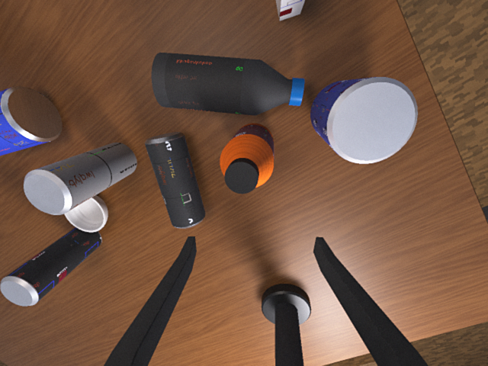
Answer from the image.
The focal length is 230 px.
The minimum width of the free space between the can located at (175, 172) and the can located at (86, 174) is 4 centimeters.
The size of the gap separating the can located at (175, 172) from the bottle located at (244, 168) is 6 centimeters.
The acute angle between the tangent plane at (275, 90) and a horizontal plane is 28 degrees.
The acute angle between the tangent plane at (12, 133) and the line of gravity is 61 degrees.
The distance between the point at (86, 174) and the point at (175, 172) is 10 centimeters.
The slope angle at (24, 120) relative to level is 90 degrees.
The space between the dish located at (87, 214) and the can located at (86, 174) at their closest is 5 centimeters.
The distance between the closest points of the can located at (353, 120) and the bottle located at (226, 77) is 2 centimeters.
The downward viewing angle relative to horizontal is 67 degrees.
